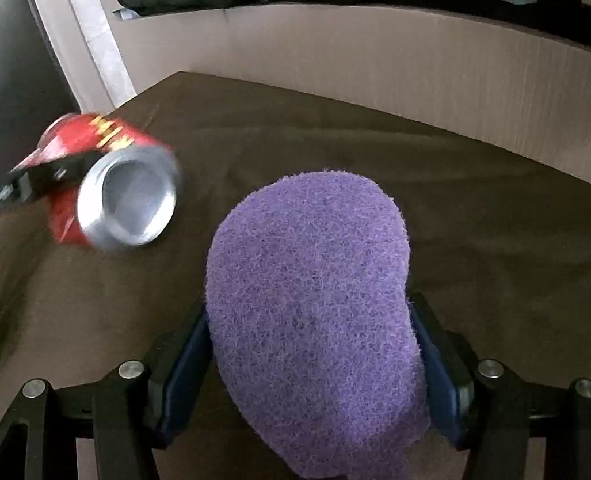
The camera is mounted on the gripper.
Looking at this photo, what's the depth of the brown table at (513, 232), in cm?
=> 17.9 cm
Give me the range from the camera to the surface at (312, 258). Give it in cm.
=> 10.3 cm
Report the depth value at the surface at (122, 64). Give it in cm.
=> 70.3 cm
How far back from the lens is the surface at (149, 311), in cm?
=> 20.0 cm
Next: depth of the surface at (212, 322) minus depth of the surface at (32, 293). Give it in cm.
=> -12.8 cm
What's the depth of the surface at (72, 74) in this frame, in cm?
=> 63.5 cm
